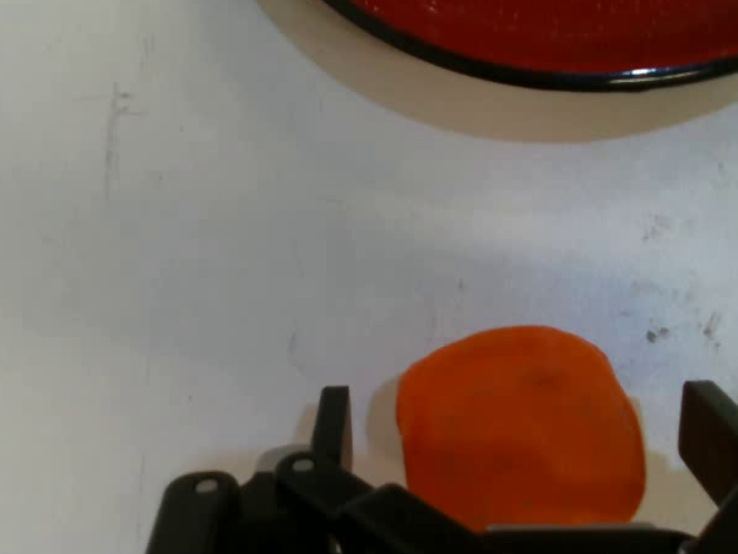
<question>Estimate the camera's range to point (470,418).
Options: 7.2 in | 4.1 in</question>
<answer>7.2 in</answer>
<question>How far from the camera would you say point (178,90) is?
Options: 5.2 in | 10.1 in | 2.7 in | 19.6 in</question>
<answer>10.1 in</answer>
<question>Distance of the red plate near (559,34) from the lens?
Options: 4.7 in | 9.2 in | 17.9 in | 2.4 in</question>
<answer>9.2 in</answer>
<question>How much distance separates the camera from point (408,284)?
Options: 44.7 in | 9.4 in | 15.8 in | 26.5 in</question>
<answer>9.4 in</answer>
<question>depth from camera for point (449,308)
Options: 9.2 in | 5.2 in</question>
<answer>9.2 in</answer>
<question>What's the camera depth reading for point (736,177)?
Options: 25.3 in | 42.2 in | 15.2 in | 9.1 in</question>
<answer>9.1 in</answer>
